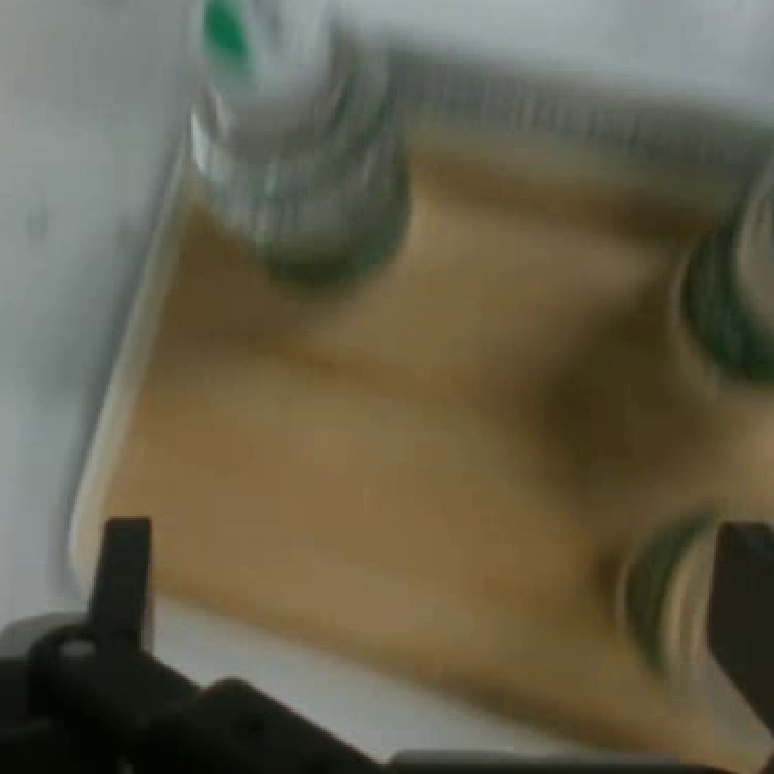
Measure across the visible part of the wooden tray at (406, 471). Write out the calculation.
Real span ≈ 22.3 cm
Edges: (138, 304), (758, 511)
Span in pixels = √((758 − 138)² + (511 − 304)²) = 654 px
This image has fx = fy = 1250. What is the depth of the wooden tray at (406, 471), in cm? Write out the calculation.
Distance from the camera = focal length × real span ÷ span in pixels = 1250 × 22.3 ÷ 654 = 42.6 cm
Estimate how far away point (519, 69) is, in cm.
38.1
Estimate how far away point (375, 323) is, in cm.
44.9
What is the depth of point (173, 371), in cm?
46.0
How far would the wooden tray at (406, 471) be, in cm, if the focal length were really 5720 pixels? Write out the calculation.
Distance from the camera = focal length × real span ÷ span in pixels = 5720 × 22.3 ÷ 654 = 195.0 cm
